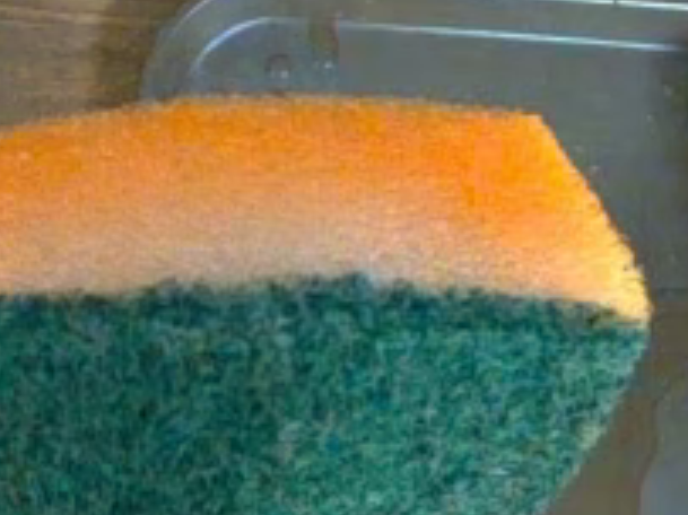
**how far away is pixel column 116, row 45 from the camera in this shot**
36.2cm.

**I'd like the distance from the camera to pixel column 394, row 55.**
37.9cm.

**For this image, determine the depth of pixel column 59, row 99.**
35.8cm.

